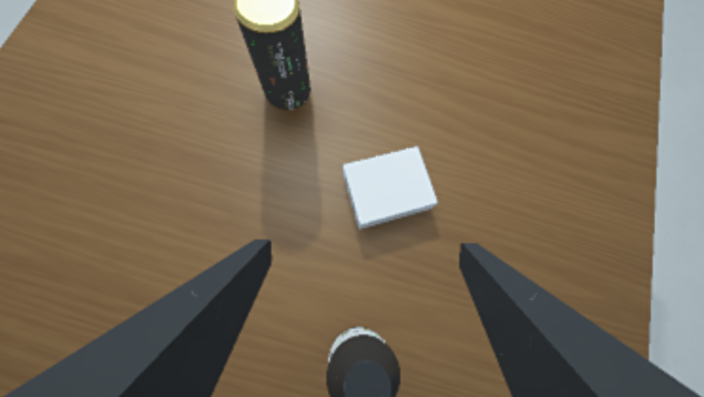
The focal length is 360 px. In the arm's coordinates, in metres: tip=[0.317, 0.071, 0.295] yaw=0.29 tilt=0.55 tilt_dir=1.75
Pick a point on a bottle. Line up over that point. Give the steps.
Bottle: pixel (365, 377)
Going straight down, the gripper lands at: (347, 280)
Offset right in the picture ~ 0.011 m
Offset up in the picture ~ -0.064 m
Picture right, in the arm's axes = (cos(yaw), sin(yaw)) = (cos(0.29), sin(0.29)) = (0.958, 0.286)
Picture up, in the arm's axes = (-sin(yaw), cos(yaw)) = (-0.286, 0.958)
Move = offset right * picture right + offset up * picture up = 0.011 * (0.958, 0.286) + (-0.064) * (-0.286, 0.958) = (0.029, -0.058) m
Goal = tip + move = (0.317, 0.071) + (0.029, -0.058) = (0.346, 0.013) m
Length of the move = sqrt(0.029**2 + (-0.058)**2) = 0.065 m
Lined up before the move (within 0.02 m)? 0.065 >= 0.02, so no
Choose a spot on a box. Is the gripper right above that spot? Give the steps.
Box: pixel (388, 187)
Going straight down, the gripper lands at: (347, 280)
Offset right in the picture ~ 0.037 m
Offset up in the picture ~ 0.092 m
Picture right, in the arm's axes = (cos(yaw), sin(yaw)) = (cos(0.29), sin(0.29)) = (0.958, 0.286)
Picture up, in the arm's axes = (-sin(yaw), cos(yaw)) = (-0.286, 0.958)
Move = offset right * picture right + offset up * picture up = 0.037 * (0.958, 0.286) + 0.092 * (-0.286, 0.958) = (0.009, 0.099) m
Goal = tip + move = (0.317, 0.071) + (0.009, 0.099) = (0.326, 0.170) m
Length of the move = sqrt(0.009**2 + 0.099**2) = 0.099 m
Lined up (within 0.02 m)? 0.099 >= 0.02, so no
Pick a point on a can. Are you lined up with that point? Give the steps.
Can: pixel (274, 40)
Going straight down, the gripper lands at: (347, 280)
Offset right in the picture ~ -0.071 m
Offset up in the picture ~ 0.186 m
Picture right, in the arm's axes = (cos(yaw), sin(yaw)) = (cos(0.29), sin(0.29)) = (0.958, 0.286)
Picture up, in the arm's axes = (-sin(yaw), cos(yaw)) = (-0.286, 0.958)
Move = offset right * picture right + offset up * picture up = -0.071 * (0.958, 0.286) + 0.186 * (-0.286, 0.958) = (-0.121, 0.158) m
Goal = tip + move = (0.317, 0.071) + (-0.121, 0.158) = (0.196, 0.229) m
Length of the move = sqrt((-0.121)**2 + 0.158**2) = 0.199 m
Lined up (within 0.02 m)? 0.199 >= 0.02, so no
